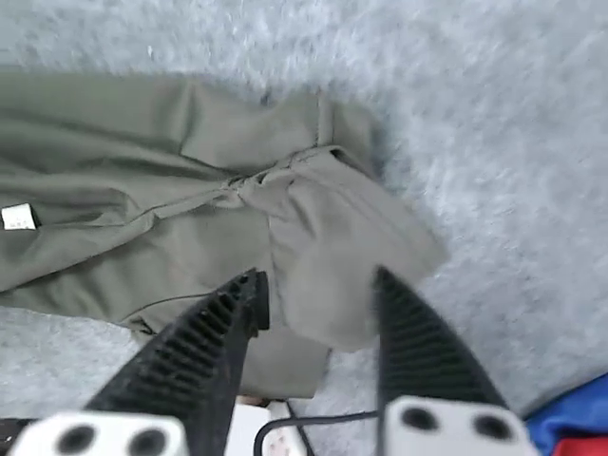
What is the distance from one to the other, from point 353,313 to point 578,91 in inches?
6.22

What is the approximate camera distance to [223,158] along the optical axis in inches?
8.72

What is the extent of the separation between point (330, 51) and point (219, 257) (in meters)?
0.12

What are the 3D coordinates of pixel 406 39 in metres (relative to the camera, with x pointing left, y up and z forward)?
(-0.050, 0.085, 0.201)

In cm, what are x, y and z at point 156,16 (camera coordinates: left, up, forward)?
(6.5, 9.4, 19.9)

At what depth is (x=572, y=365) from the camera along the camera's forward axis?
0.26 meters

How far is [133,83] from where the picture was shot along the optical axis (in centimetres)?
21.1

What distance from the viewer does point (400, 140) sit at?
21.5 cm

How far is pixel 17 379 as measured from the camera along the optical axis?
0.29m

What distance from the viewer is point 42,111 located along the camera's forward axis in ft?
0.72

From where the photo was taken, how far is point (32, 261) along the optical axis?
0.24 metres

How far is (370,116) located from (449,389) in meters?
0.15

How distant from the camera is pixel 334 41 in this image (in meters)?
0.20

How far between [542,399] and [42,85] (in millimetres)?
338

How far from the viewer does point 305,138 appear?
21.4cm

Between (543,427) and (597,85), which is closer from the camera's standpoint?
(597,85)

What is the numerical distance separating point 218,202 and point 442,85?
125 mm

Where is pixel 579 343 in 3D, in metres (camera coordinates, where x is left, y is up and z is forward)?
(-0.165, -0.071, 0.254)

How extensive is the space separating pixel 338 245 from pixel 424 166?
6.0 cm

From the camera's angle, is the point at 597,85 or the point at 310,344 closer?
the point at 597,85
